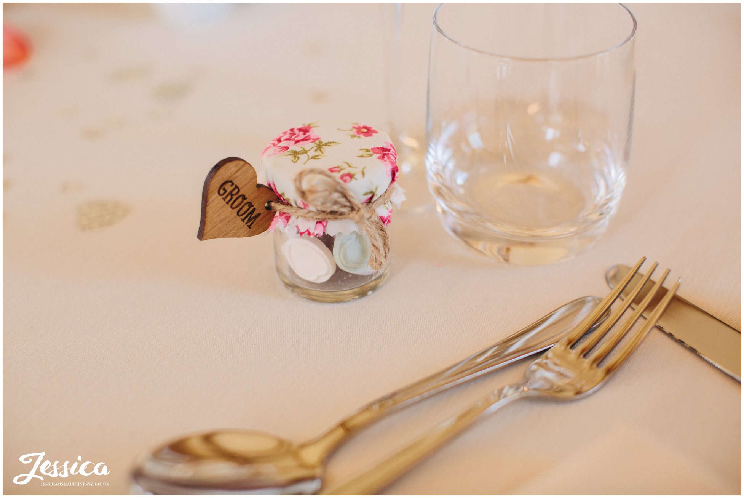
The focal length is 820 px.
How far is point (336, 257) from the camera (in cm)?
29.8
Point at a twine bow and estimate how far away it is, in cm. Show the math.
Location: (339, 208)
Opposite edges: (294, 181), (388, 241)
Span in the image = √((388 − 294)² + (241 − 181)²) = 112 px
True span ≈ 3.8 cm
Depth = focal length × true span ÷ span in the image = 820 × 3.8 ÷ 112 = 27.8 cm
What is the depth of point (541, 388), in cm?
27.1
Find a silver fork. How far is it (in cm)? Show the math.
Location: (537, 380)
Opposite edges: (320, 493), (680, 281)
Span in the image = √((680 − 320)² + (493 − 281)²) = 418 px
True span ≈ 14.0 cm
Depth = focal length × true span ÷ span in the image = 820 × 14.0 ÷ 418 = 27.5 cm
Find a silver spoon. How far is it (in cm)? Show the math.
Location: (310, 456)
Opposite edges: (143, 493), (600, 319)
Span in the image = √((600 − 143)² + (493 − 319)²) = 489 px
True span ≈ 15.1 cm
Depth = focal length × true span ÷ span in the image = 820 × 15.1 ÷ 489 = 25.3 cm
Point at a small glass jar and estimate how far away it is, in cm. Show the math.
Location: (329, 240)
Opposite edges: (325, 301), (336, 123)
Span in the image = √((336 − 325)² + (301 − 123)²) = 178 px
True span ≈ 6.5 cm
Depth = focal length × true span ÷ span in the image = 820 × 6.5 ÷ 178 = 29.9 cm
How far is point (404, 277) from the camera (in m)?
0.332
